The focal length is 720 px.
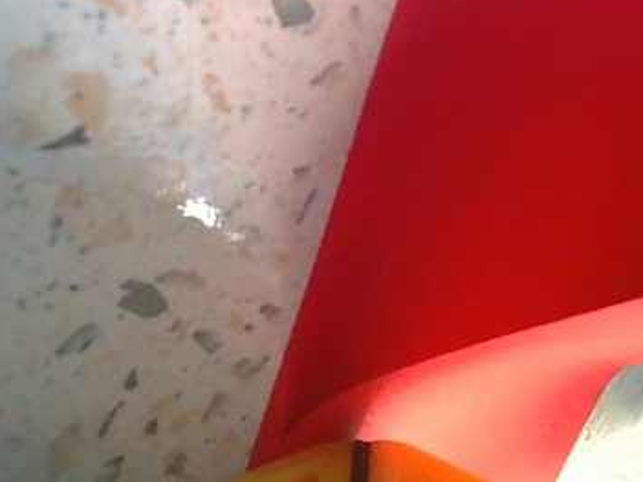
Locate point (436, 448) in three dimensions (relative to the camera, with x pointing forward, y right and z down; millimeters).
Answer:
(111, 18, 32)

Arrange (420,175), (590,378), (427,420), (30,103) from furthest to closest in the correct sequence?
(590,378) → (427,420) → (420,175) → (30,103)

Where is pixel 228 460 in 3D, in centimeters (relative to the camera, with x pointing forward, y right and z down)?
(7.8, -1.0, 2.4)

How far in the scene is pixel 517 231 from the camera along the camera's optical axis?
72 millimetres

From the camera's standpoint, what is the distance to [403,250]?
2.84 inches

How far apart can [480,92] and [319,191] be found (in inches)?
0.72

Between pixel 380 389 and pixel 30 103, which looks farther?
pixel 380 389

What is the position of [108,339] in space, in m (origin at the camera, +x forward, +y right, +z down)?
(0.059, -0.017, 0.008)

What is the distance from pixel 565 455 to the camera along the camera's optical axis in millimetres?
155

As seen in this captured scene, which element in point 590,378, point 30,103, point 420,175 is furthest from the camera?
point 590,378

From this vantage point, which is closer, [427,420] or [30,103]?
[30,103]

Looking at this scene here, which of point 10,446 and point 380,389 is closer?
point 10,446

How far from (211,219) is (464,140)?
2.6 centimetres

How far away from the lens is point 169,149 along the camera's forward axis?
2.15 inches

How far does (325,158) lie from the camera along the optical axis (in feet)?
0.217

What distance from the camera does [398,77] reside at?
0.066 metres

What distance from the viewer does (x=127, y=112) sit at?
5.1 cm

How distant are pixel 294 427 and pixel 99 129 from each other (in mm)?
44

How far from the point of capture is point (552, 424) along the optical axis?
0.139 metres

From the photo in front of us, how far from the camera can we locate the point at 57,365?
0.057m

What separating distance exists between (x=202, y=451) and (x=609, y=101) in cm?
5.5
